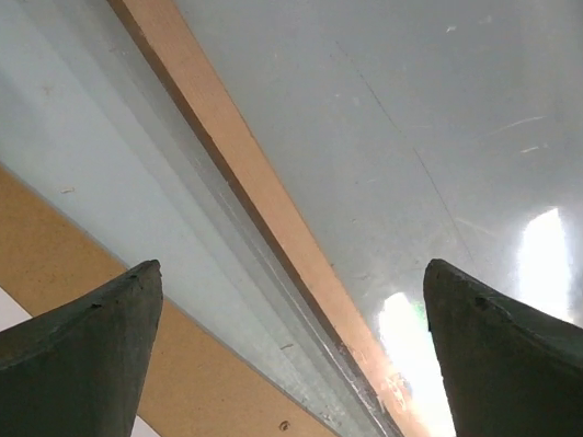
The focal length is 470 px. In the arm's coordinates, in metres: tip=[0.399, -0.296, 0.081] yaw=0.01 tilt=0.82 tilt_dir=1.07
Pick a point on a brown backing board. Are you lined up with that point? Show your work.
Brown backing board: at (213, 407)
Going straight down, the gripper lands at: (220, 229)
Error right in the picture: about -0.007 m
Error up in the picture: about -0.086 m
Picture right, in the arm's axes = (cos(yaw), sin(yaw)) = (cos(0.01), sin(0.01)) = (1.000, 0.010)
Picture up, in the arm's axes = (-sin(yaw), cos(yaw)) = (-0.010, 1.000)
Move = error right * picture right + error up * picture up = -0.007 * (1.000, 0.010) + (-0.086) * (-0.010, 1.000) = (-0.006, -0.086) m
Target = tip + move = (0.399, -0.296) + (-0.006, -0.086) = (0.393, -0.382) m
Length of the move = sqrt((-0.006)^2 + (-0.086)^2) = 0.086 m
Lined up (within 0.02 m)? 0.086 >= 0.02, so no
